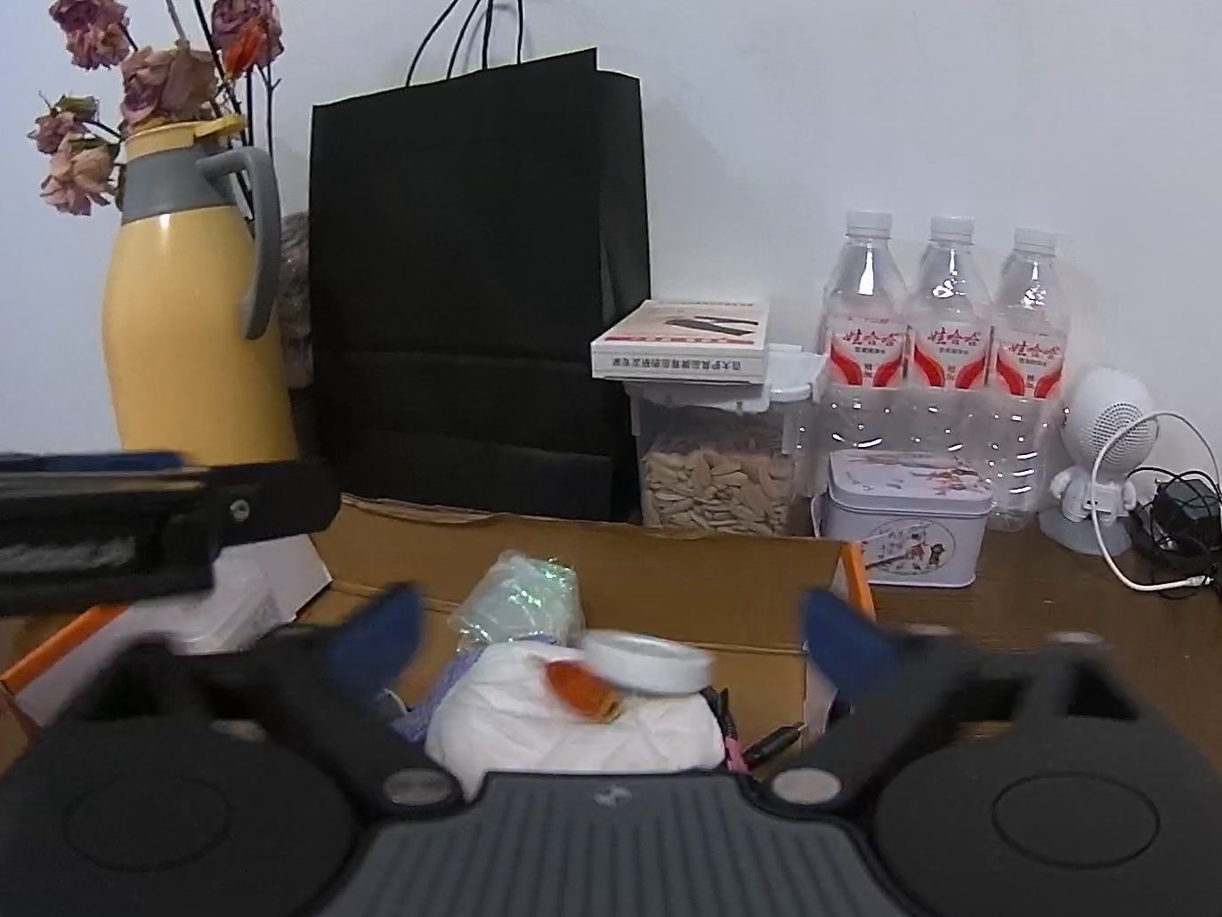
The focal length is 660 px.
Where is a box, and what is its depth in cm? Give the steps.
Pixel: (713, 342)
Endpoints: (594, 340), (766, 343)
Size in the image = √((766 − 594)² + (343 − 340)²) = 172 px
True size ≈ 9.8 cm
Depth = focal length × true size / size in the image = 660 × 9.8 / 172 = 37.6 cm
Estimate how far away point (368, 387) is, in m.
0.49
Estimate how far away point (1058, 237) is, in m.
0.41
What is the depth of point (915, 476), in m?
0.40
